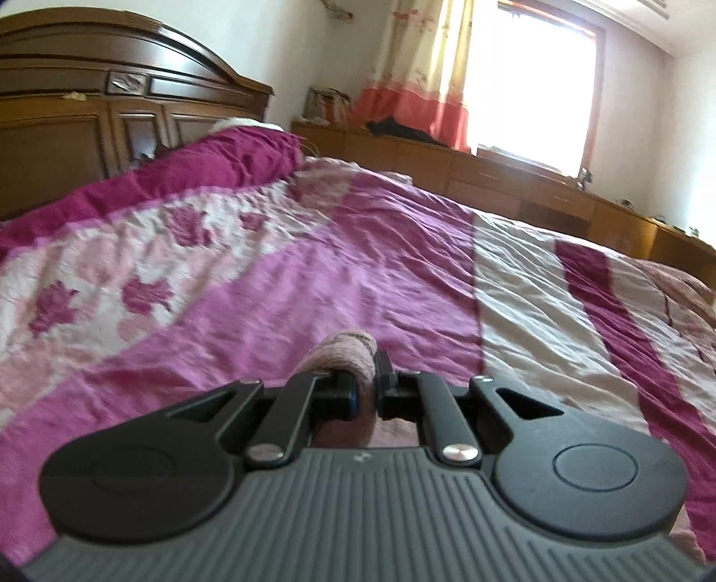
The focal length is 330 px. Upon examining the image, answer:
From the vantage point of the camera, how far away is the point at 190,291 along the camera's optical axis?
467 millimetres

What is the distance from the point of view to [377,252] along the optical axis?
2.461 ft

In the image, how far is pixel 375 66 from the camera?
7.095ft

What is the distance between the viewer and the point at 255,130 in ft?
3.480

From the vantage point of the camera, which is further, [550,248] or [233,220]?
[550,248]

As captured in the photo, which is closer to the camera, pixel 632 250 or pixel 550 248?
pixel 550 248

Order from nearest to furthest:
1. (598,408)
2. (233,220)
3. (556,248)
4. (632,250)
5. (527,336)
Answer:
1. (598,408)
2. (527,336)
3. (233,220)
4. (556,248)
5. (632,250)

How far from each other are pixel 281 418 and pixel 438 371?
0.382 meters

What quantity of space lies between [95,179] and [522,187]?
7.691 feet

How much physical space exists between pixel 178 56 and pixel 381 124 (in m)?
1.507

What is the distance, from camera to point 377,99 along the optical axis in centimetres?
223.7

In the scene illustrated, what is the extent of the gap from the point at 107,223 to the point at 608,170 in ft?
10.543

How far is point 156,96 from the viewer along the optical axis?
923 mm

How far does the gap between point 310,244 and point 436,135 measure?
1.891m

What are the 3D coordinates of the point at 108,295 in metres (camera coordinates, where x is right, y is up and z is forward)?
(-0.357, -0.028, 0.367)

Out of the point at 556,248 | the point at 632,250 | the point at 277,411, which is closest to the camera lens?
the point at 277,411

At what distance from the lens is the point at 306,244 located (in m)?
0.742

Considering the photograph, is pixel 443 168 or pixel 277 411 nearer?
pixel 277 411

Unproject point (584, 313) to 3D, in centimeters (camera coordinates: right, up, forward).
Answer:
(49.4, -8.5, 62.2)

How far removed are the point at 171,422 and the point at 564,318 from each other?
0.697 m

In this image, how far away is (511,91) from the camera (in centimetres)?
224.5

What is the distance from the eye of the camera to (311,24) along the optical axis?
191.6 centimetres

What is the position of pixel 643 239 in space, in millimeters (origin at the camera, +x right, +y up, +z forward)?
(2014, 260, 1741)
